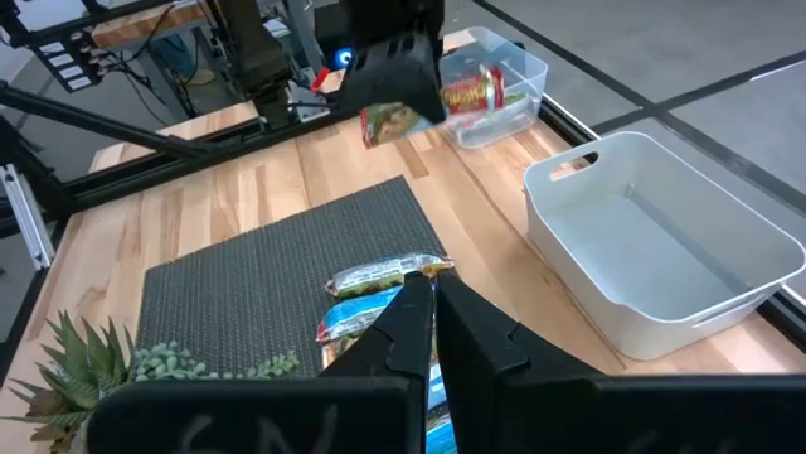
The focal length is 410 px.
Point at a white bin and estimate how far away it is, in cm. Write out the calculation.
Position in the image: (670, 259)
Opposite edges: (575, 293), (710, 182)
Span in pixels = √((710 − 575)² + (293 − 182)²) = 175 px
True span ≈ 15.3 cm
Depth = focal length × true span ÷ span in pixels = 410 × 15.3 ÷ 175 = 35.8 cm
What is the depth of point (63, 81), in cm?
148.9
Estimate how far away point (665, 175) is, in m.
0.40
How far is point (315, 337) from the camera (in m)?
0.41
